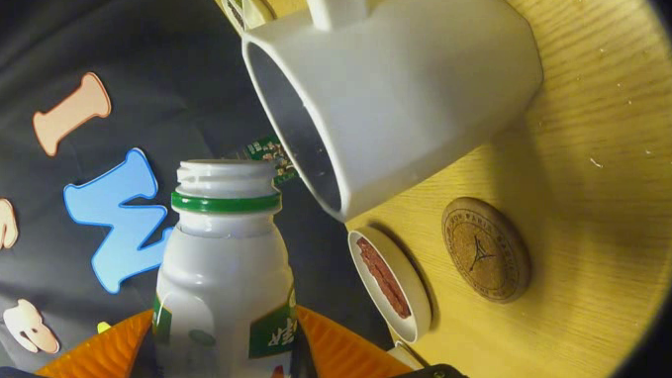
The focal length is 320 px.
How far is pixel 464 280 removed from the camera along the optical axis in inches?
8.54

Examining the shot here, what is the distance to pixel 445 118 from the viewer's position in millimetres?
82

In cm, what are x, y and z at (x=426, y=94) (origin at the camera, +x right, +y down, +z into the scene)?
(2.4, -2.6, 7.8)

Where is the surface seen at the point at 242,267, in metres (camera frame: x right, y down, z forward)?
(-0.028, 0.028, 0.095)

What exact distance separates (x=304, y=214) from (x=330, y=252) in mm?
121

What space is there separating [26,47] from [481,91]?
1.230 meters

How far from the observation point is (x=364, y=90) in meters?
0.073

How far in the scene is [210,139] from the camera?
753 mm

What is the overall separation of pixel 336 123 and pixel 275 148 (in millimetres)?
278

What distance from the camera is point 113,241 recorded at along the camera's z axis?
0.694 metres

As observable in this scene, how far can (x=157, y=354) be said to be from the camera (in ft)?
0.313

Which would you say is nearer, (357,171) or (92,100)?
(357,171)

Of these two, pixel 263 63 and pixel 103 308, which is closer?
pixel 263 63

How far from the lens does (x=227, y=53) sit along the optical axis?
76.8 cm

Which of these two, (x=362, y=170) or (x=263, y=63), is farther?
(x=263, y=63)

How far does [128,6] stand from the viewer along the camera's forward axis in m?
0.701

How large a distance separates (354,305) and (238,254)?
72.6 cm

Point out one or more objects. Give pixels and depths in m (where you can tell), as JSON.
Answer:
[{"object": "wooden tabletop", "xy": [616, 139]}, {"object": "round cork coaster", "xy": [485, 249], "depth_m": 0.170}, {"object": "small white lid", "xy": [393, 285]}, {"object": "small white juice bottle", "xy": [225, 307], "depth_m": 0.091}, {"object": "white cup", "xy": [408, 89], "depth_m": 0.076}]
